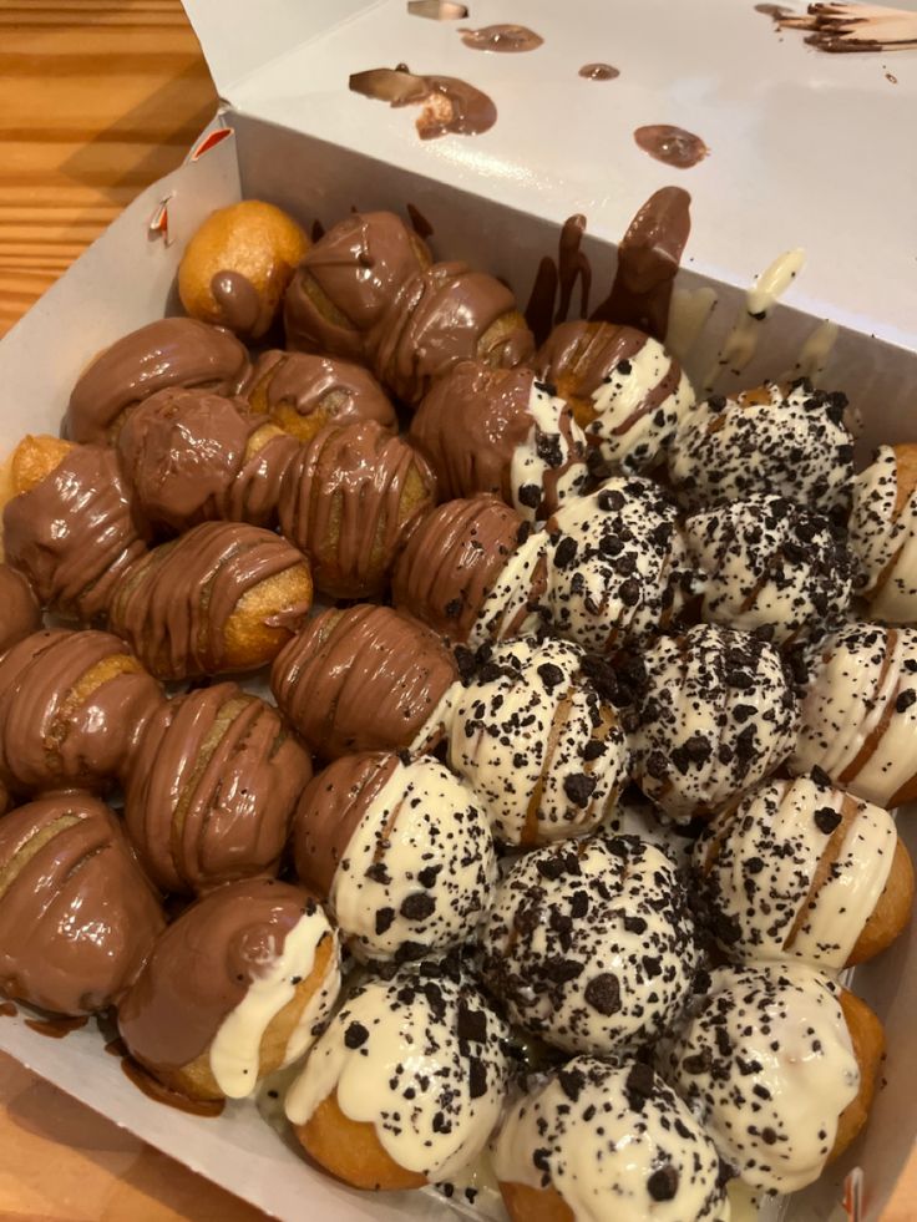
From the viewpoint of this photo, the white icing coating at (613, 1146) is 26.0 cm away.
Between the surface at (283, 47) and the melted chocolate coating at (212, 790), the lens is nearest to the melted chocolate coating at (212, 790).
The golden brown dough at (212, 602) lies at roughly 31.2 cm from the camera.
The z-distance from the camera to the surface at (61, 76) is 46.8 cm.
